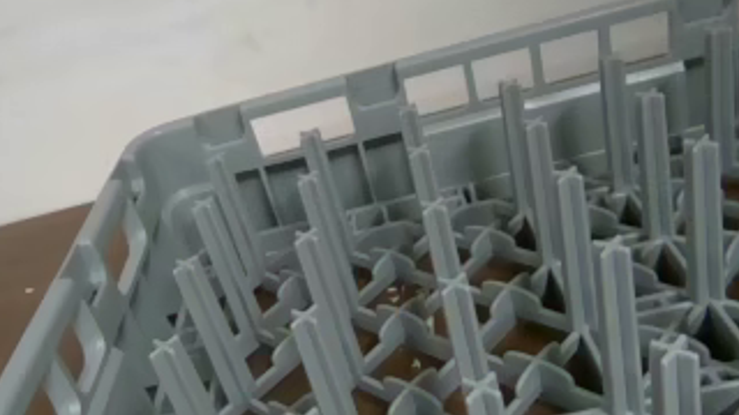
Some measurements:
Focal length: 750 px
depth of point [225, 63]: 60 centimeters
depth of point [684, 326]: 33 centimeters
depth of point [645, 61]: 43 centimeters
